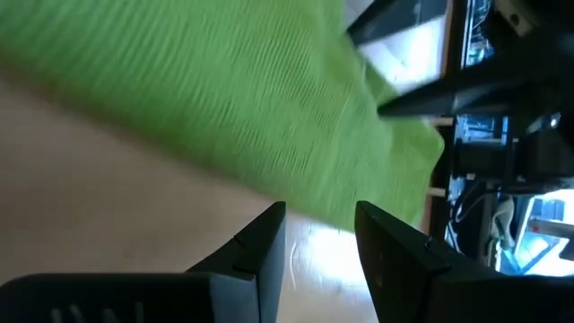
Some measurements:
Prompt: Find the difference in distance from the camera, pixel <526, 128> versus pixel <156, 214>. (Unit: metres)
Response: About 0.047m

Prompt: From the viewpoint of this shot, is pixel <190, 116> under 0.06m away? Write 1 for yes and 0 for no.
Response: 0

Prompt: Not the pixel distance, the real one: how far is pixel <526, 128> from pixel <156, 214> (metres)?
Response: About 0.166m

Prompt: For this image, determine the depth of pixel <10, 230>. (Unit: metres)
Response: About 0.064m

